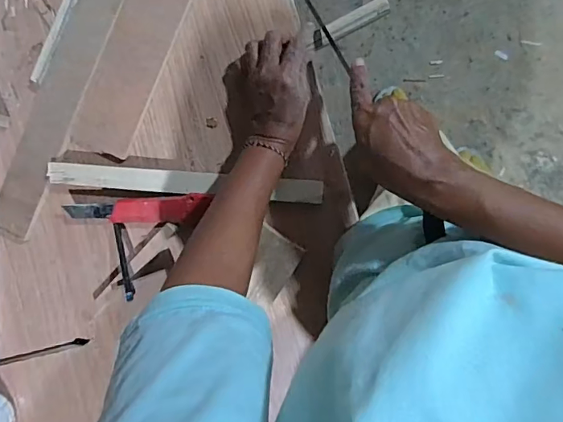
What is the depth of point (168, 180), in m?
0.510
